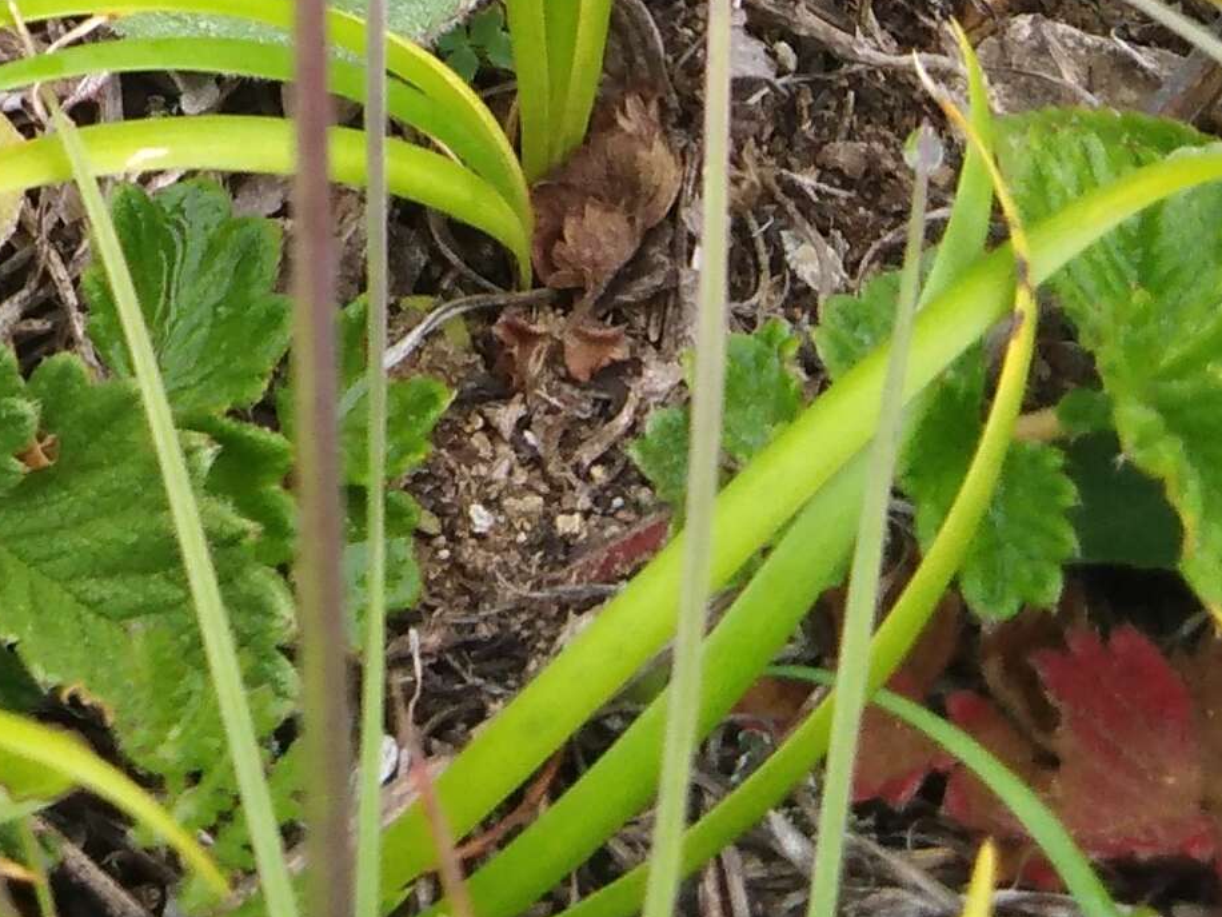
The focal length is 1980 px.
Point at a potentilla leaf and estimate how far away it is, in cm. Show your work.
Pixel: (123, 590)
Edge pixels: (30, 382), (230, 806)
Size in pixels = sqrt((230 - 30)^2 + (806 - 382)^2) = 469 px
Physical size ≈ 4.4 cm
Distance from the camera = focal length * physical size / size in pixels = 1980 * 4.4 / 469 = 18.6 cm
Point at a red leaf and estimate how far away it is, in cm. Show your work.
Pixel: (1126, 749)
Edge pixels: (1091, 629), (1158, 856)
Size in pixels = sqrt((1158 - 1091)^2 + (856 - 629)^2) = 237 px
Physical size ≈ 2.3 cm
Distance from the camera = focal length * physical size / size in pixels = 1980 * 2.3 / 237 = 19.2 cm
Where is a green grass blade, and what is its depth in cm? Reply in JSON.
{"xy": [762, 513], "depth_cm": 16.8}
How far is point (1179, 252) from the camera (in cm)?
19.6
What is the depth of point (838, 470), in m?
0.170
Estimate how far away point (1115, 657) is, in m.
0.199
